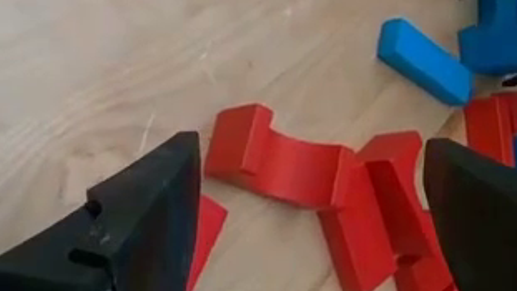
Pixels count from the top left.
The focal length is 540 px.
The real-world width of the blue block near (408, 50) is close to 2.9 cm.
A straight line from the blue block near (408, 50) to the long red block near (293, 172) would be 11.7 cm long.
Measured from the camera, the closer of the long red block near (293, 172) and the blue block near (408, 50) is the long red block.
